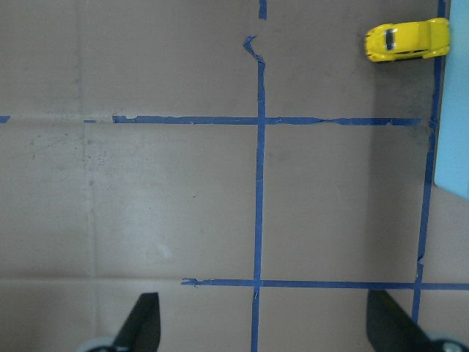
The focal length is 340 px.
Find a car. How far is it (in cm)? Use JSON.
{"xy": [390, 42], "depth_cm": 42.5}
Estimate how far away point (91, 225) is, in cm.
50.1
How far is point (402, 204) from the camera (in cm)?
48.5
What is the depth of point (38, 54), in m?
0.467
